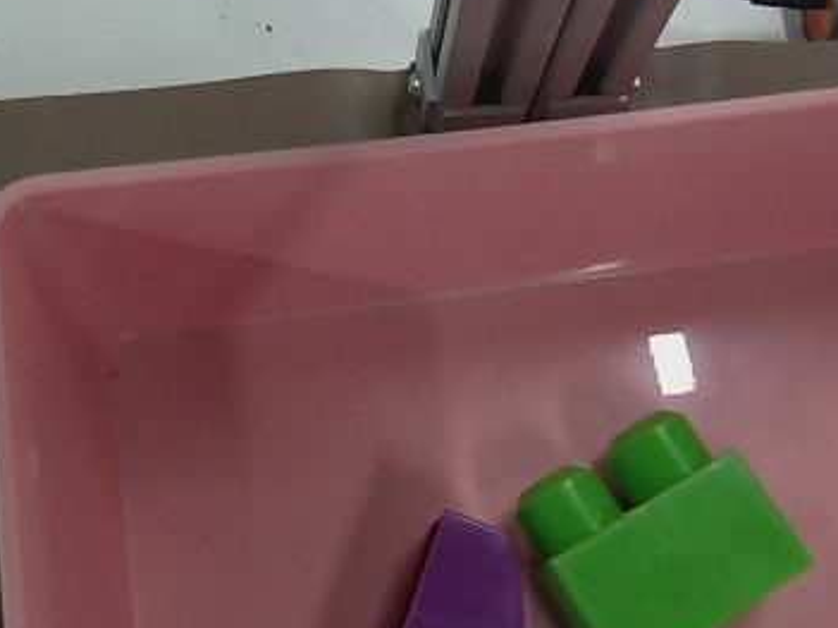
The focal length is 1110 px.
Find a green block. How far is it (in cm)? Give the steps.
Location: (641, 579)
Endpoints: (551, 605), (753, 473)
Apparent size = √((753 − 551)² + (605 − 473)²) = 241 px
True size ≈ 6.7 cm
Distance from the camera = focal length × true size ÷ apparent size = 1110 × 6.7 ÷ 241 = 30.9 cm
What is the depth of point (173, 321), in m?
0.336
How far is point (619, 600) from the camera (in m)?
0.297
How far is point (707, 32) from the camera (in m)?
0.516
